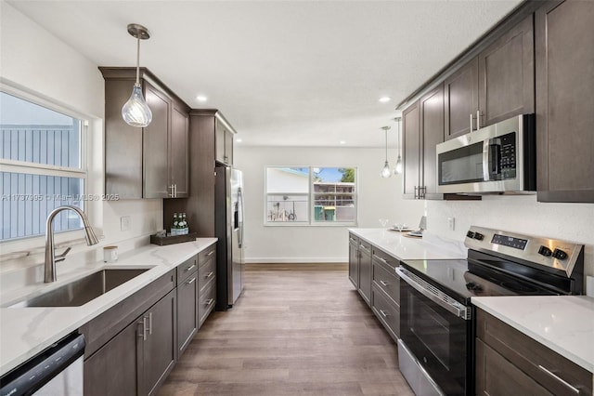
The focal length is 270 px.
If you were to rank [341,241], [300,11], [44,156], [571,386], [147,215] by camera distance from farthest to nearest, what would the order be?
[341,241], [147,215], [44,156], [300,11], [571,386]

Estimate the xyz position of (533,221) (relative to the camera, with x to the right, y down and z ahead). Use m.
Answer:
(1.50, 0.15, 1.72)

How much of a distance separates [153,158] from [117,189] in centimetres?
41

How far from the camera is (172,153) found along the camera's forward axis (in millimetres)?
2807

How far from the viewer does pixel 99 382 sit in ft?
4.12

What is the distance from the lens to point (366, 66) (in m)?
2.14

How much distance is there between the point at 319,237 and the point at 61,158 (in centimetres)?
446

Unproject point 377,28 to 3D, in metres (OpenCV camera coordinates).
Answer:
(0.49, -1.04, 1.66)

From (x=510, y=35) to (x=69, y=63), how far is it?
287 cm

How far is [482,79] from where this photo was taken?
1.82 metres

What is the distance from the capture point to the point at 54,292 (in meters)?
1.56

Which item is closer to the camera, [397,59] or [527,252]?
[527,252]

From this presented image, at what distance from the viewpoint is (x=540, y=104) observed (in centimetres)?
137

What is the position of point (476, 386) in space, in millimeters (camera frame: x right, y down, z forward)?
(893, 935, 1344)

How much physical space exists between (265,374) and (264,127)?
3.14 m

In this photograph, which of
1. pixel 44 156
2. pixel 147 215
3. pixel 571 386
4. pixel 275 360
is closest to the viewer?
pixel 571 386

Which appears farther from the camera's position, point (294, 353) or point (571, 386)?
point (294, 353)

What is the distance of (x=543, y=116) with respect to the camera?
1.35 m

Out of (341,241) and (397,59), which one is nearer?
(397,59)

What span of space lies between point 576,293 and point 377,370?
1.45m

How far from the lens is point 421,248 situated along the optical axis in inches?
104

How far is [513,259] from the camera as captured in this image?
1.74 m

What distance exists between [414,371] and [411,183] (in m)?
1.70
